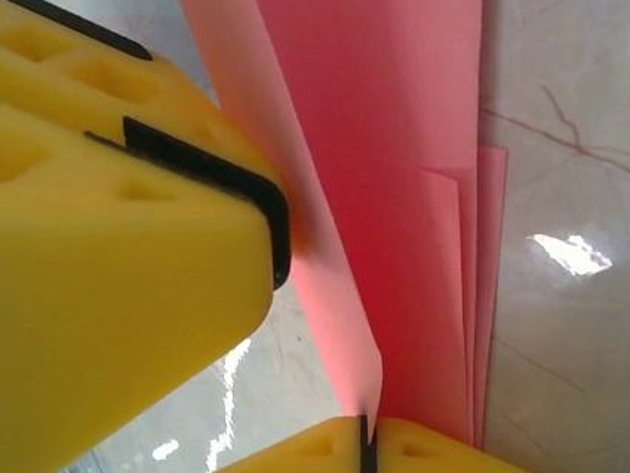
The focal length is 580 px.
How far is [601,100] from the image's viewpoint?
0.057m

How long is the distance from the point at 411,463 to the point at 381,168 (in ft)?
0.128

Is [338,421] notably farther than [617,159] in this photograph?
Yes

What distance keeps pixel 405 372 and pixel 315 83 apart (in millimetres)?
45

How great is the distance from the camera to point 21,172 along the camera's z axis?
2.32 inches

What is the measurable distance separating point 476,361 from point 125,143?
0.053m

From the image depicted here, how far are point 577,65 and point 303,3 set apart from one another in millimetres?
41

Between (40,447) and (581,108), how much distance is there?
6.4 cm

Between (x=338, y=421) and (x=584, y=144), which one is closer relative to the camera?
(x=584, y=144)

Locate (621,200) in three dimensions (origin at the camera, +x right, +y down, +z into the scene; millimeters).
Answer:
(32, -4, 58)

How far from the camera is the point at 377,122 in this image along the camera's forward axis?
0.079m

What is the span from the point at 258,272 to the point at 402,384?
34 millimetres

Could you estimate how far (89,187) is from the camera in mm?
56

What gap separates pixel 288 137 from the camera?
0.088 metres

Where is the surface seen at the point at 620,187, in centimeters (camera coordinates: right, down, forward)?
(3.2, -0.5, 5.8)

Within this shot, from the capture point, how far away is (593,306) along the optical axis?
6.3 cm

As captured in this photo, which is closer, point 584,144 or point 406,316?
point 584,144

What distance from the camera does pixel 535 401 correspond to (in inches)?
2.87

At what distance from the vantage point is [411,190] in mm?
77

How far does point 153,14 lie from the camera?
0.130m

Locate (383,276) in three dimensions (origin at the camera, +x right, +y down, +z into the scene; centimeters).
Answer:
(1.0, 0.6, 8.5)
